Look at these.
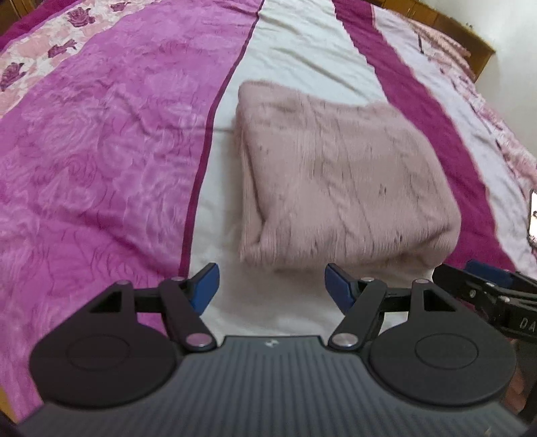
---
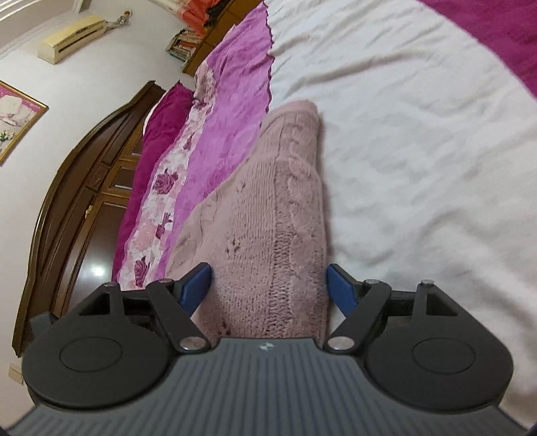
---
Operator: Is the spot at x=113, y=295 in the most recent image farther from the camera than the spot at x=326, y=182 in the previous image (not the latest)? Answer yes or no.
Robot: no
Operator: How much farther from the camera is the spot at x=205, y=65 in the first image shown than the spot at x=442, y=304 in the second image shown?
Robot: 30.5 cm
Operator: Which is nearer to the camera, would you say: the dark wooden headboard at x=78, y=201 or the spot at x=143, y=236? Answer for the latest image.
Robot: the spot at x=143, y=236
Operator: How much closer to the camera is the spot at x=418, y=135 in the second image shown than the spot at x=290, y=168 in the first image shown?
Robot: 6.3 cm
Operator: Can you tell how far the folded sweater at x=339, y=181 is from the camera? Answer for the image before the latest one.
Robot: 20.7 cm
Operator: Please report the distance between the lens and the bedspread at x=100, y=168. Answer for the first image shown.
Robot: 21.4 cm
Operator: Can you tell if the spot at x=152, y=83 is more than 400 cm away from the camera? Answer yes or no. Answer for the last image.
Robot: no
